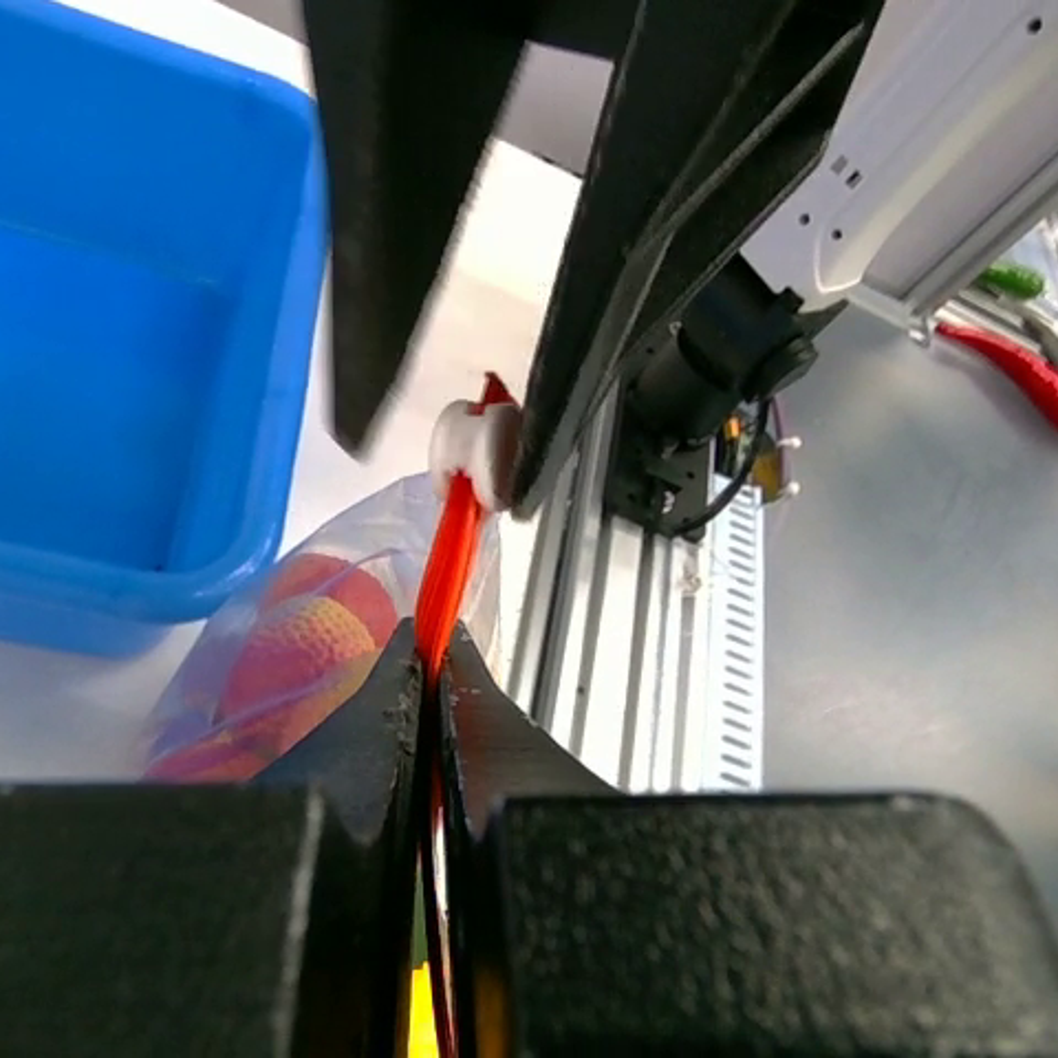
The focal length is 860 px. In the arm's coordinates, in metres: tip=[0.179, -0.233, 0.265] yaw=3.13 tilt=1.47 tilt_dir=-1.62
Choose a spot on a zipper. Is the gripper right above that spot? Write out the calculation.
Zipper: pixel (448, 552)
Going straight down, the gripper lands at: (428, 638)
Offset right in the picture ≈ -0.006 m (as if seen from straight overhead; perspective puts the point's pixel right of the landing spot)
Offset up in the picture ≈ 0.001 m
Picture right, in the arm's axes = (cos(yaw), sin(yaw)) = (cos(3.13), sin(3.13)) = (-1.000, 0.012)
Picture up, in the arm's axes = (-sin(yaw), cos(yaw)) = (-0.012, -1.000)
Move = offset right * picture right + offset up * picture up = -0.006 * (-1.000, 0.012) + 0.001 * (-0.012, -1.000) = (0.006, -0.001) m
Target = tip + move = (0.179, -0.233) + (0.006, -0.001) = (0.185, -0.234) m
Length of the move = sqrt(0.006^2 + (-0.001)^2) = 0.006 m
Lined up (within 0.02 m)? 0.006 < 0.02, so yes
